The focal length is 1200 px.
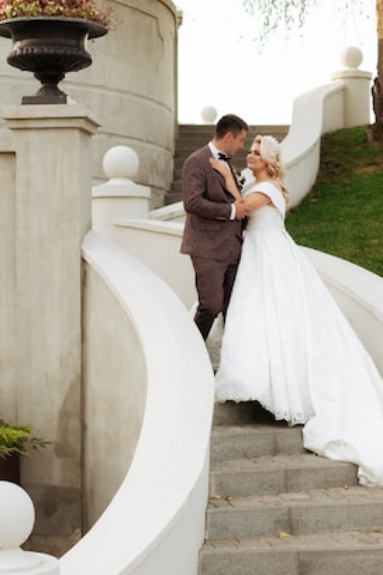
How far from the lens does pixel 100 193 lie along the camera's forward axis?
11.4m

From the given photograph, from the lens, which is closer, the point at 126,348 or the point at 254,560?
the point at 254,560

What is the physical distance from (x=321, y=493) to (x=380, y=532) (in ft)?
1.33

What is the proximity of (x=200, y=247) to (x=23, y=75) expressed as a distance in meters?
7.94

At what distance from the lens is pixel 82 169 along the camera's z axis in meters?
8.80

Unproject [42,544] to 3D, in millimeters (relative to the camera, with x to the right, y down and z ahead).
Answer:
(-1082, 1870, 8746)

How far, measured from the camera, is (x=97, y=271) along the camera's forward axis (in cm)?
836

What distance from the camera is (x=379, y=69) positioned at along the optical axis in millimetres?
16847

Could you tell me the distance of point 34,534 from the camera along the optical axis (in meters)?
8.81

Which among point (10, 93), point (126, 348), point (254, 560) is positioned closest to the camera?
point (254, 560)

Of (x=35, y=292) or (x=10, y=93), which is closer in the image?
(x=35, y=292)

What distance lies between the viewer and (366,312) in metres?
7.77

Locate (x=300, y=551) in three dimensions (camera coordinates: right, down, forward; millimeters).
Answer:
(536, 1296, 5926)

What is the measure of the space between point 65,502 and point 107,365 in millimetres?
1218

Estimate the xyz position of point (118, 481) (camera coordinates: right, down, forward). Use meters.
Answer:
(-0.48, 1.27, 7.91)

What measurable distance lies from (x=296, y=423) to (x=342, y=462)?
0.46m

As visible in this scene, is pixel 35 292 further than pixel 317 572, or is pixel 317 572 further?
pixel 35 292

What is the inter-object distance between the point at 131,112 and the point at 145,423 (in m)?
10.8

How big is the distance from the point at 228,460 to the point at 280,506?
2.26 feet

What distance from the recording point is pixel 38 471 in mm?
8787

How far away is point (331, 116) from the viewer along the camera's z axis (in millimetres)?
19581

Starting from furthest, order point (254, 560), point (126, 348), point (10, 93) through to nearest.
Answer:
point (10, 93), point (126, 348), point (254, 560)

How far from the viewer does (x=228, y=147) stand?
7.82 metres
